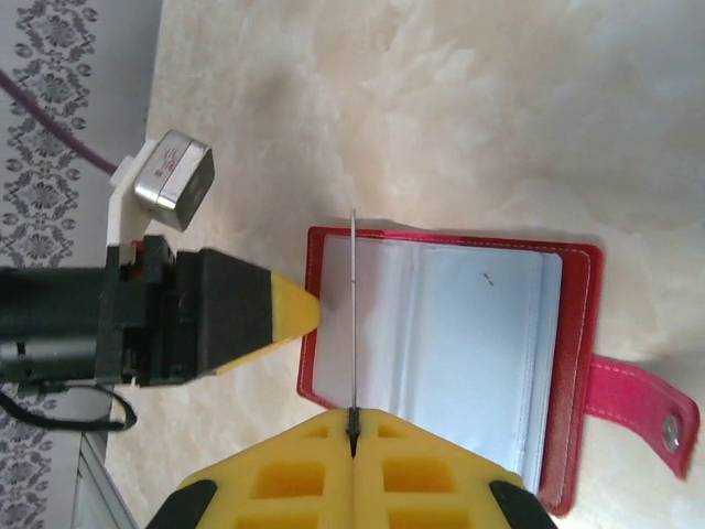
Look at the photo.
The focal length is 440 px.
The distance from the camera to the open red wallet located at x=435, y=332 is 19.5 cm.
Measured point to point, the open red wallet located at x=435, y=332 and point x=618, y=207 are 8.7 cm apart.
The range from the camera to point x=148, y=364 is 19.4 cm.
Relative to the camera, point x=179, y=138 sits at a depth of 22.7 cm.
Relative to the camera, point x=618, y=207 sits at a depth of 15.4 cm.
